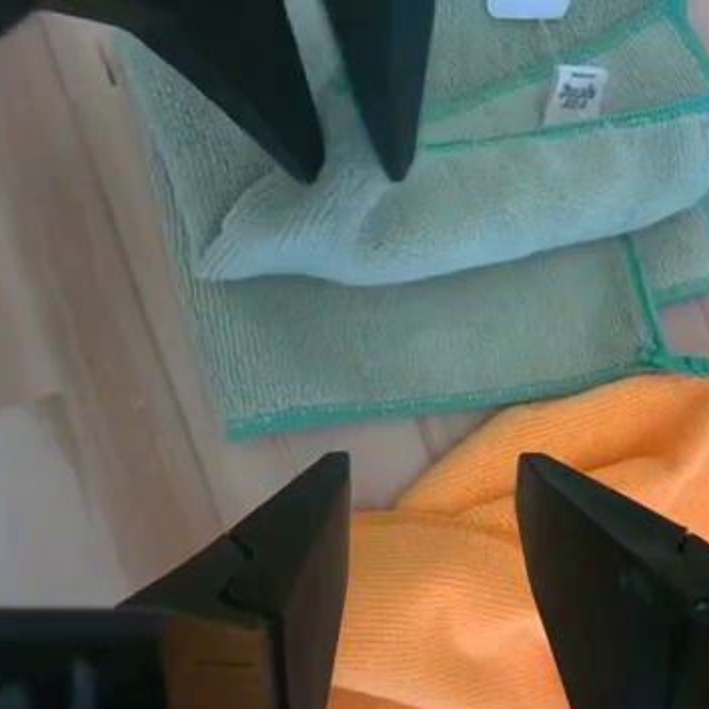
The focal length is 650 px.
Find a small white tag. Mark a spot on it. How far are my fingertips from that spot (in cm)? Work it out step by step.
Where the fingertips would meet: pixel (438, 473), depth ≈ 10.9 cm
Small white tag: pixel (573, 107), depth ≈ 25.3 cm
Forward = object depth - fingertip depth = 25.3 - 10.9 = 14.4 cm
Right of the fingertips ≈ 6.7 cm
Down from the fingertips ≈ -11.9 cm
Total distance = sqrt(forward^2 + right^2 + down^2) = sqrt(14.4^2 + 6.7^2 + (-11.9)^2) = 19.8 cm
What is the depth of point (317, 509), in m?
0.081
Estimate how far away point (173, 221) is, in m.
0.233
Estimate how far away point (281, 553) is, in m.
0.069
